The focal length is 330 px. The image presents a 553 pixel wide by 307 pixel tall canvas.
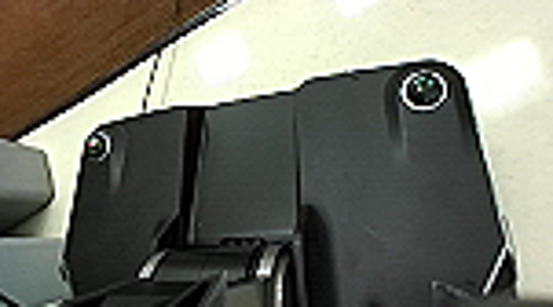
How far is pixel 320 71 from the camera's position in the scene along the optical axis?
769 millimetres

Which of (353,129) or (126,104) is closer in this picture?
(353,129)

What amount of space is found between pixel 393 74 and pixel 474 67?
330mm

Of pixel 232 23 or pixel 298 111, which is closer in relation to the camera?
pixel 298 111

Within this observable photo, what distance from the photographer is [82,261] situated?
20.55 inches

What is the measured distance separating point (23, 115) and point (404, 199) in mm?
1191

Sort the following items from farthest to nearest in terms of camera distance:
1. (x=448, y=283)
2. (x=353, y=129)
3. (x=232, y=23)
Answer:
(x=232, y=23) > (x=353, y=129) > (x=448, y=283)

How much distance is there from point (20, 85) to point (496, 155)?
136.9 cm

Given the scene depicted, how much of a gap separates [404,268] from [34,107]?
3.854 feet

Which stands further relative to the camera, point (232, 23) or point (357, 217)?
point (232, 23)

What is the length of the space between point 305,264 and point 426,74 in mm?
296

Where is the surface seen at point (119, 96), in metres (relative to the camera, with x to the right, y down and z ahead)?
(-0.449, -0.163, 0.953)

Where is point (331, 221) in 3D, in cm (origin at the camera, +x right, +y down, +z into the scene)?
(7.0, 8.6, 42.0)

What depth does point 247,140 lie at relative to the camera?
0.541 meters

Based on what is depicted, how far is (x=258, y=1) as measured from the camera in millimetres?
853

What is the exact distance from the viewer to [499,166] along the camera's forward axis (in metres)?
0.620

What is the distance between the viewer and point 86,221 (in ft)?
1.799

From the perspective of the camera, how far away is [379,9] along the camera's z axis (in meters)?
0.747

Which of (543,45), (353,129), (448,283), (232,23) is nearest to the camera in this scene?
(448,283)

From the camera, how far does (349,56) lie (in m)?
0.751

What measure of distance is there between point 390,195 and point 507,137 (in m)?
0.379

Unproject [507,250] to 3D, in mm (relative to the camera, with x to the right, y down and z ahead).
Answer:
(258, 109, 365)

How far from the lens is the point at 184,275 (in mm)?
395
